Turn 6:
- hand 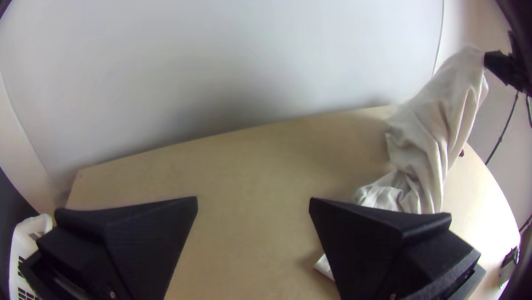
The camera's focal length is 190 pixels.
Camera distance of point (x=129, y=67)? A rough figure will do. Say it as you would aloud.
Fourteen inches
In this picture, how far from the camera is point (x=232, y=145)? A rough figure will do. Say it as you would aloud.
Fifteen inches
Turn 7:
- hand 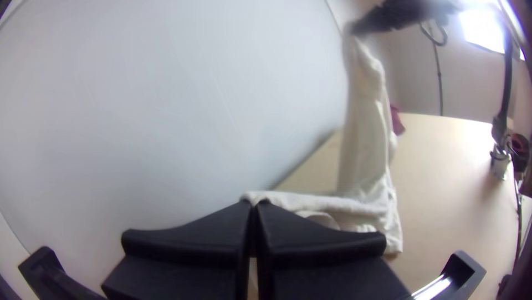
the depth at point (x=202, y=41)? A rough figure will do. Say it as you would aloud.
Twenty inches
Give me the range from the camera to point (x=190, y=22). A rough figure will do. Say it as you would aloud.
Nineteen inches
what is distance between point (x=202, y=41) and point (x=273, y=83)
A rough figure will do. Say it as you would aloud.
Twelve inches
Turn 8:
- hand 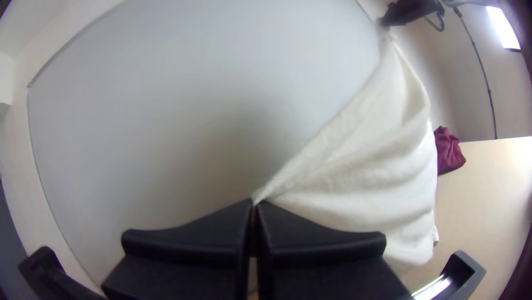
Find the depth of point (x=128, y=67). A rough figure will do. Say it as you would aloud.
Twenty inches
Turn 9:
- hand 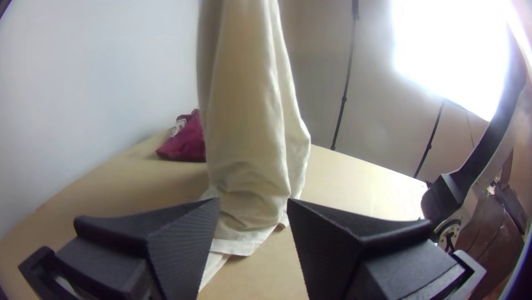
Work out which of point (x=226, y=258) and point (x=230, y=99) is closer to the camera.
Point (x=230, y=99)
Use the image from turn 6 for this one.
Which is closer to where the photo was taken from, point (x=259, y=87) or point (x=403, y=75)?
Point (x=259, y=87)
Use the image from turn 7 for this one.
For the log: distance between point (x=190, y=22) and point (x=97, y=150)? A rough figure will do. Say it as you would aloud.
Nineteen inches
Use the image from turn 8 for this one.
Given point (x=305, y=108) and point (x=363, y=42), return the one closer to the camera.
Point (x=305, y=108)
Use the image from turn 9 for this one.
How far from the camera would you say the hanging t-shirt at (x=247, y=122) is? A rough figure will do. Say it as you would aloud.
Seven inches
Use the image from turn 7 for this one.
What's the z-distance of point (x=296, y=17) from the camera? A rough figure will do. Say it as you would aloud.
Twenty-seven inches
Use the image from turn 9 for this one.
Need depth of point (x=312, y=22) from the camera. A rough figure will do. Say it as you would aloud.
Forty-six inches
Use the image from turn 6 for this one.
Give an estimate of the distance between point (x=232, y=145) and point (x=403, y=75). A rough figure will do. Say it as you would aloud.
Thirty-one inches
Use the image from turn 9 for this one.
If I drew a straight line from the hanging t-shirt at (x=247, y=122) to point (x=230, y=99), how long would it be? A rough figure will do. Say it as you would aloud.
One inch
